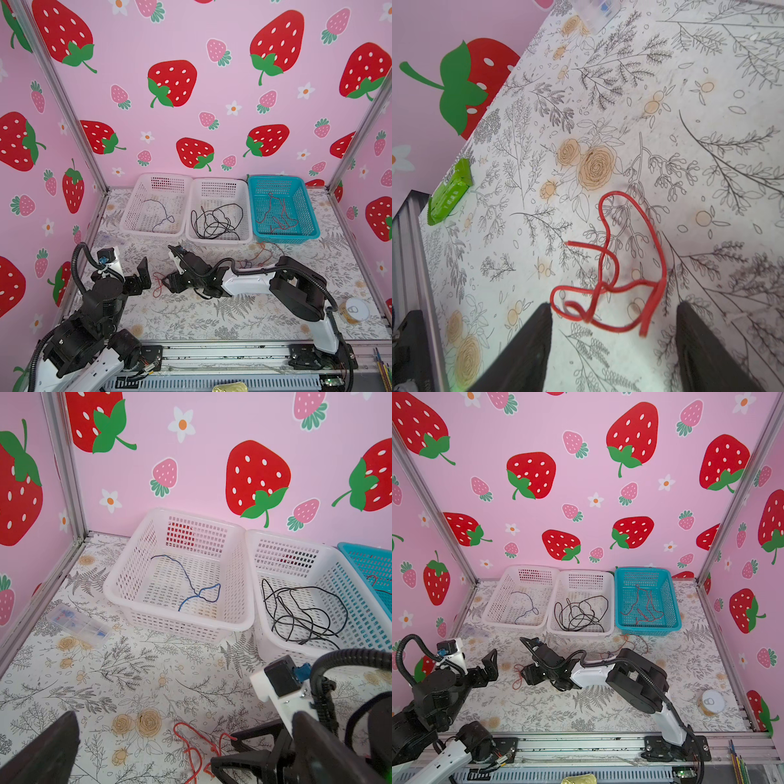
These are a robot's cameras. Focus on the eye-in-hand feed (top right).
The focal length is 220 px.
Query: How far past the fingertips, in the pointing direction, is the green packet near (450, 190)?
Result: 19.2 centimeters
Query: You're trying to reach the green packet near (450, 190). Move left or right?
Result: Left
